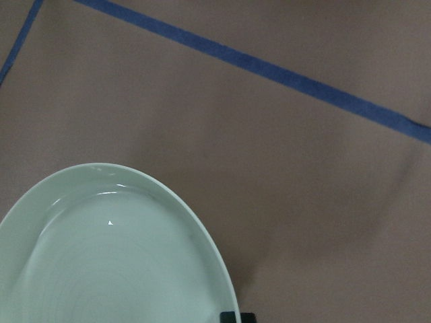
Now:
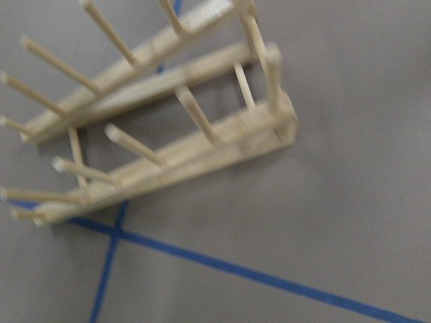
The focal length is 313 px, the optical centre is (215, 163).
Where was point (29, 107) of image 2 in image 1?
out of view
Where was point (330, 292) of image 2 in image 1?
[288, 70]
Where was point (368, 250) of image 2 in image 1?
[369, 11]
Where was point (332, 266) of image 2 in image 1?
[303, 32]
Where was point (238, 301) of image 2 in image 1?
[158, 68]
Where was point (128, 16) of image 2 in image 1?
out of view
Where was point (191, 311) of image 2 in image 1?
[99, 74]
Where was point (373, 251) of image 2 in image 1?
[377, 12]
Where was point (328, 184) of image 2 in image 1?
out of view
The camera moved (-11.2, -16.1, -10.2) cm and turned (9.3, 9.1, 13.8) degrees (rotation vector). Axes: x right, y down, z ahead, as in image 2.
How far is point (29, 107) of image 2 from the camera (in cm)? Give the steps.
In image 1: out of view, so can't triangulate
Depth by eye ≈ 42.9 cm
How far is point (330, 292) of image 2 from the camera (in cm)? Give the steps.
In image 1: (288, 70)
Lens distortion: small
With the camera's turn undone = (288, 70) rotated by (-9.3, -9.1, -13.8) degrees = (219, 116)
Shift in y = 116 − 292 = -176 px
Pixels from centre = 116 − 163 = -47 px
Depth = (focal length × move down − pixels from centre × move ahead) / shift = (313 × (-16.1) − (-47) × (-10.2)) / (-176) = (-5039.3 − 479.4) / (-176) = -5518.7 / (-176) = 31.4 cm
